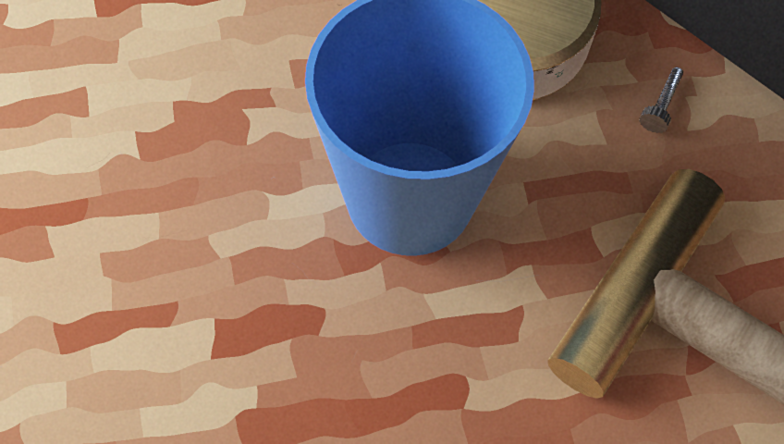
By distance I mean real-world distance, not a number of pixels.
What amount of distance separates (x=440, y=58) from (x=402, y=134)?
0.06 m

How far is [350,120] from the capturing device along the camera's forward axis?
1.348 feet

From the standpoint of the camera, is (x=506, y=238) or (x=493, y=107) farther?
(x=506, y=238)

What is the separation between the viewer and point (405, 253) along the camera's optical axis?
427mm

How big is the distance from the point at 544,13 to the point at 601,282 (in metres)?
0.13

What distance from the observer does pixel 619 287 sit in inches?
15.67

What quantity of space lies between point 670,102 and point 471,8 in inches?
5.87

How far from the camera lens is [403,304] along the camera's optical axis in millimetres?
420

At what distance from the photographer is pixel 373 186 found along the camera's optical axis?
1.153 feet

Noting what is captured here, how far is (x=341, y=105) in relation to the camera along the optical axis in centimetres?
39.6

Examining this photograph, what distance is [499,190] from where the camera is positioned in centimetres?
44.5

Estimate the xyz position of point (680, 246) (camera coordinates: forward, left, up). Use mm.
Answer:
(407, -126, -11)

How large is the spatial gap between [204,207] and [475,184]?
0.14 meters

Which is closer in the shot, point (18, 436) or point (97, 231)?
point (18, 436)

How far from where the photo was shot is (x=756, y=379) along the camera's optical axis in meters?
0.39

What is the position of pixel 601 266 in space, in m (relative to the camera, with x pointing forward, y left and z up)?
(0.429, -0.096, -0.021)

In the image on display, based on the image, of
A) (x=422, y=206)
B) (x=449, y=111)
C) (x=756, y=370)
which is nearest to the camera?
(x=422, y=206)
